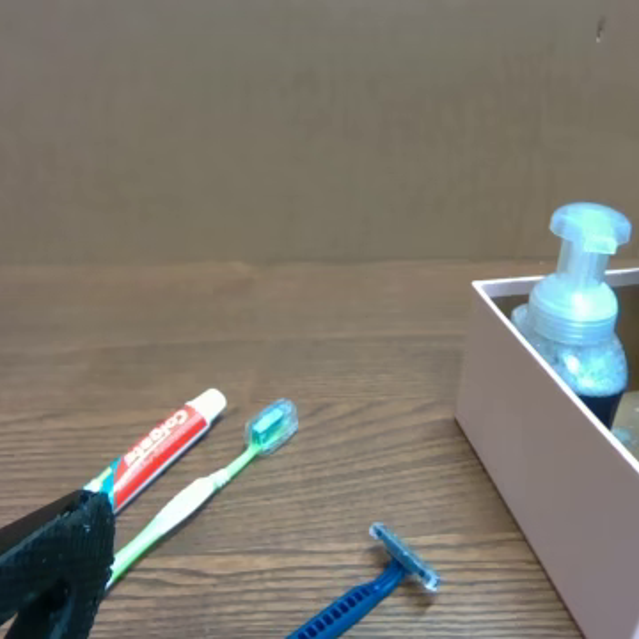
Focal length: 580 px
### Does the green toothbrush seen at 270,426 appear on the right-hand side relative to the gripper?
Nope

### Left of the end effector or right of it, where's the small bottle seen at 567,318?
right

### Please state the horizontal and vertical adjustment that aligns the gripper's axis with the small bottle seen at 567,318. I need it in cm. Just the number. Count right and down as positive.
8.7, 4.8

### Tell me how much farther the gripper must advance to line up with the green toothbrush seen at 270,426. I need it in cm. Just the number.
21.6

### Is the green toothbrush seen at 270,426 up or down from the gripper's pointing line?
down

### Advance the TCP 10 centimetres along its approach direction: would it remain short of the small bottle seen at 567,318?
Yep

